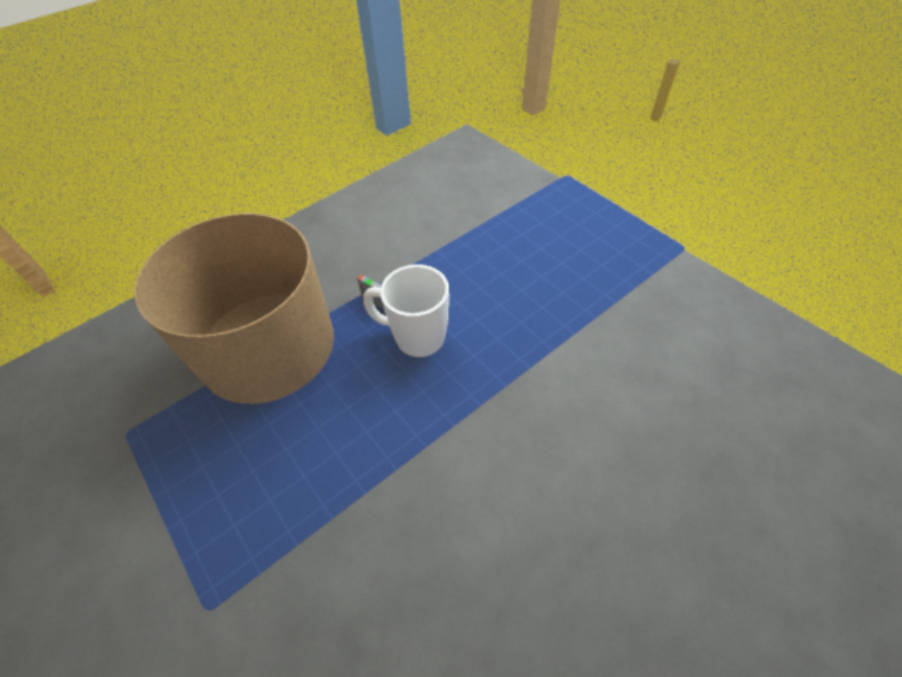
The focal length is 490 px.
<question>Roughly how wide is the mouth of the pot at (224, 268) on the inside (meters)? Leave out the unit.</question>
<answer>0.162</answer>
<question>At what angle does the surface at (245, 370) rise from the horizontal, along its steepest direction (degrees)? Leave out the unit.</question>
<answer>88</answer>
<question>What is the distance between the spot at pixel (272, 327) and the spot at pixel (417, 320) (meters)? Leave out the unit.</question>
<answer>0.140</answer>
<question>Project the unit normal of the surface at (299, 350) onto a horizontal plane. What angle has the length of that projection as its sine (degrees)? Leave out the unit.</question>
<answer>88</answer>
